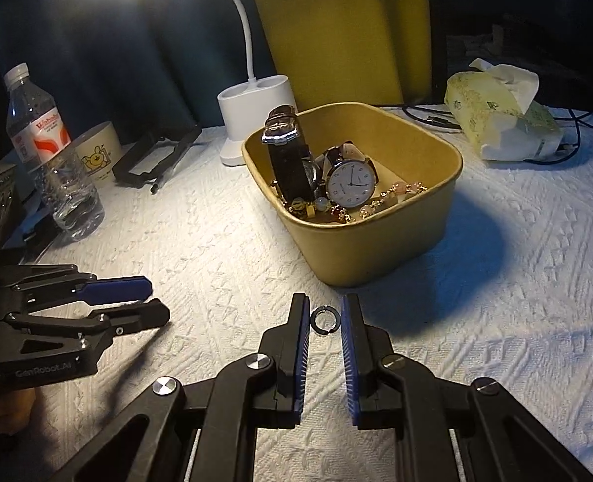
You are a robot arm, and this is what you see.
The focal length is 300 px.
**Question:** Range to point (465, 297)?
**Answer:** 149 millimeters

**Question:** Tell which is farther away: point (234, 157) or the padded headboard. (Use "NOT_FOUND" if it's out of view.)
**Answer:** NOT_FOUND

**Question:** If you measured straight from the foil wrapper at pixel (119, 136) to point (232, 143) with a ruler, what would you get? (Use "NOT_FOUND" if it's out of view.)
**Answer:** NOT_FOUND

